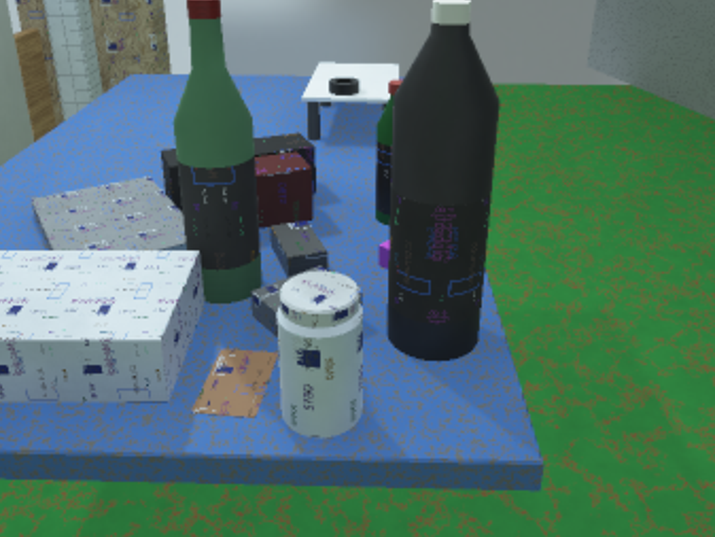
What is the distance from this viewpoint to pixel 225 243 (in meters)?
0.67

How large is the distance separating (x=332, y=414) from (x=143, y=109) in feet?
3.26

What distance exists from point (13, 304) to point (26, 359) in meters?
0.06

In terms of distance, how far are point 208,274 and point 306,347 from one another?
0.23m

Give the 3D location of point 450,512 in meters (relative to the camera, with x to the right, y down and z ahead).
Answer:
(0.214, 0.553, 1.615)

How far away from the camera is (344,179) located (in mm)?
1007

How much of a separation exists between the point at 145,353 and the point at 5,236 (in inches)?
15.88

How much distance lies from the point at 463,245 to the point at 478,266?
34 millimetres

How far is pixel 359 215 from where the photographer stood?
0.90 m

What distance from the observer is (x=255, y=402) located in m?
0.58

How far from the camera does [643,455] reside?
1.77 m

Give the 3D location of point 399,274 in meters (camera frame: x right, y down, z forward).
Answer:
(0.038, 0.005, 0.602)

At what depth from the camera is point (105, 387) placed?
0.57 meters

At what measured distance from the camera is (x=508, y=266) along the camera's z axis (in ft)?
8.56

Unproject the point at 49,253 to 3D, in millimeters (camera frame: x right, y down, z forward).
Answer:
(-302, -15, 670)

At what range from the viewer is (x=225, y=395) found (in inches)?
22.96

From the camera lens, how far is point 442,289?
589 mm
